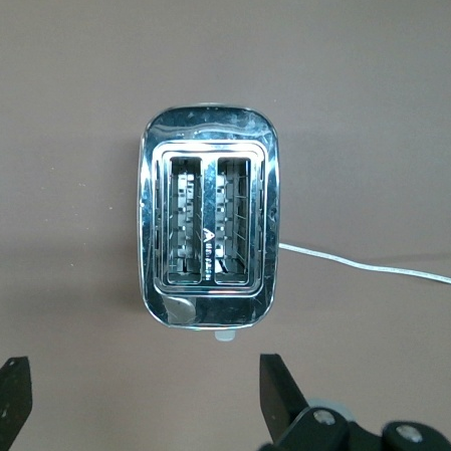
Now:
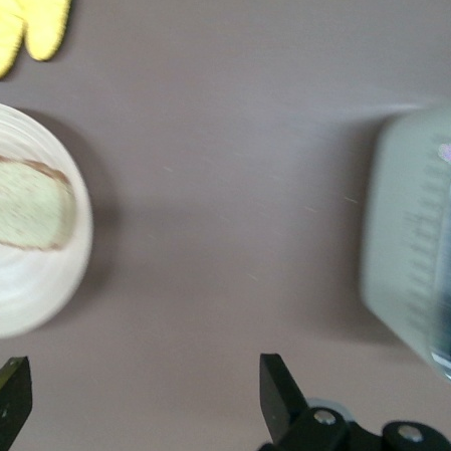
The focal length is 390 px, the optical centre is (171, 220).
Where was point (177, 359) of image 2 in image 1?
[16, 335]
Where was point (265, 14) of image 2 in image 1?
[61, 61]
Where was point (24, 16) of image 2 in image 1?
out of view
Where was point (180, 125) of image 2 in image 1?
[4, 147]
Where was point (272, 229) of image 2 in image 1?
[81, 225]
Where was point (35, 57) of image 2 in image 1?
out of view
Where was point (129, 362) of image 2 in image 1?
out of view
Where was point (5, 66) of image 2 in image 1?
out of view
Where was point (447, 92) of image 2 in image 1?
hidden
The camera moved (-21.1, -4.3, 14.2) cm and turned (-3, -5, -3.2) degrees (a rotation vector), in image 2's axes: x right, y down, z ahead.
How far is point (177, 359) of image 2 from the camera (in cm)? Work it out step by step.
Match in image 1: (16, 335)
Lens distortion: small
Without the rotation = (16, 335) rotated by (3, 5, 3.2) degrees = (51, 303)
Parallax in x = 51 - 177 = -126 px
Pixels from centre = 51 - 171 = -120 px
Depth = (focal length * move right - pixels from centre * move ahead) / parallax = (390 * (-21.1) - (-120) * 14.2) / (-126) = (-8229 - (-1704)) / (-126) = -6525 / (-126) = 51.8 cm
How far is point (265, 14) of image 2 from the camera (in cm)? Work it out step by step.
Match in image 1: (61, 61)
Lens distortion: small
Without the rotation = (61, 61) rotated by (3, 5, 3.2) degrees = (104, 35)
Parallax in x = 104 - 265 = -161 px
Pixels from centre = 104 - 171 = -67 px
Depth = (focal length * move right - pixels from centre * move ahead) / parallax = (390 * (-21.1) - (-67) * 14.2) / (-161) = (-8229 - (-951.4)) / (-161) = -7277.6 / (-161) = 45.2 cm
